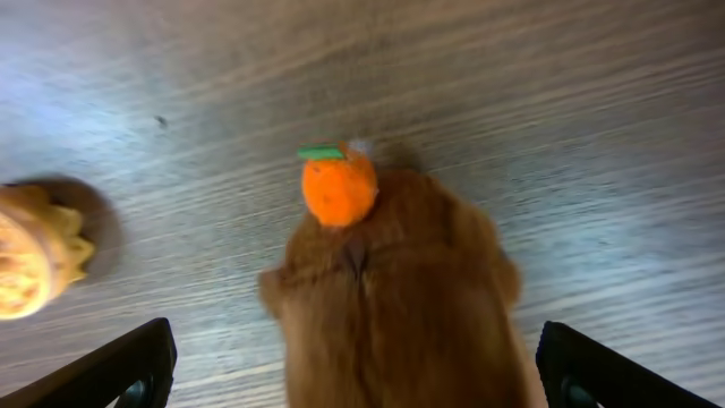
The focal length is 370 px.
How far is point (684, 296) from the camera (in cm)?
15.2
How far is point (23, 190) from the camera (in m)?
0.146
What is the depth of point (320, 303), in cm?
9.4
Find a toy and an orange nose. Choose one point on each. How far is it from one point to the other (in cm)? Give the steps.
Toy: pixel (397, 306), depth ≈ 8.7 cm
Orange nose: pixel (338, 190), depth ≈ 9.5 cm
Offset across the image ≈ 3.1 cm
Depth offset = 9.5 - 8.7 = 0.8 cm
Total distance = √(offset across the image² + depth offset²) = √(3.1² + 0.8²) = 3.2 cm
